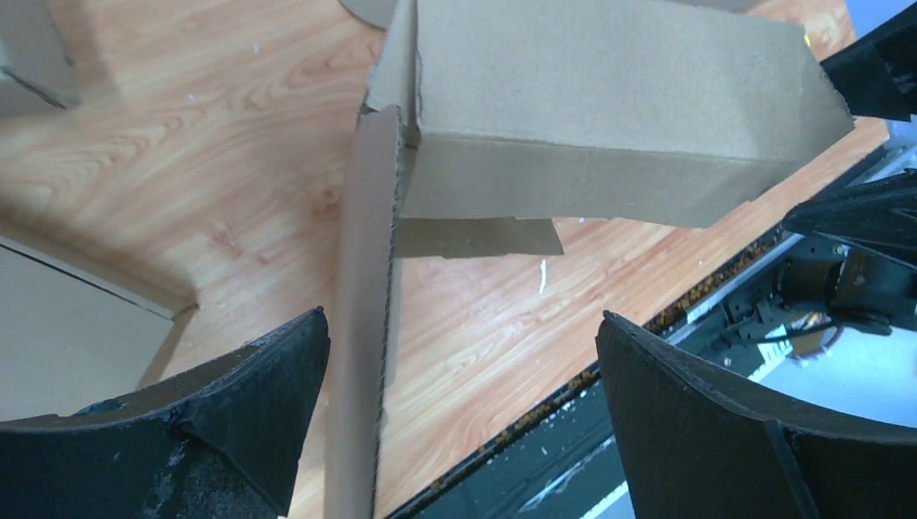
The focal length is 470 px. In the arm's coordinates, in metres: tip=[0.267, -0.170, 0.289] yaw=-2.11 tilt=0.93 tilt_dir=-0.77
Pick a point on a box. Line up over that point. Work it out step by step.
Box: at (93, 324)
Where the gripper would land: (370, 282)
Offset right in the image ≈ -0.186 m
Offset up in the image ≈ -0.025 m
Image right, in the arm's axes = (cos(yaw), sin(yaw)) = (cos(-2.11), sin(-2.11)) = (-0.513, -0.858)
Image up, in the arm's axes = (-sin(yaw), cos(yaw)) = (0.858, -0.513)
Move = offset right * image right + offset up * image up = -0.186 * (-0.513, -0.858) + (-0.025) * (0.858, -0.513) = (0.074, 0.172) m
Goal = tip + move = (0.267, -0.170) + (0.074, 0.172) = (0.341, 0.002) m
Length of the move = sqrt(0.074^2 + 0.172^2) = 0.187 m
Already lined up (within 0.02 m)? 0.187 >= 0.02, so no
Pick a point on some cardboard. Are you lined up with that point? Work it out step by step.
Cardboard: at (36, 70)
Where the gripper would land: (370, 282)
Offset right in the image ≈ -0.193 m
Offset up in the image ≈ 0.121 m
Image right, in the arm's axes = (cos(yaw), sin(yaw)) = (cos(-2.11), sin(-2.11)) = (-0.513, -0.858)
Image up, in the arm's axes = (-sin(yaw), cos(yaw)) = (0.858, -0.513)
Move = offset right * image right + offset up * image up = -0.193 * (-0.513, -0.858) + 0.121 * (0.858, -0.513) = (0.203, 0.104) m
Goal = tip + move = (0.267, -0.170) + (0.203, 0.104) = (0.470, -0.066) m
Length of the move = sqrt(0.203^2 + 0.104^2) = 0.228 m
Lined up (within 0.02 m)? 0.228 >= 0.02, so no
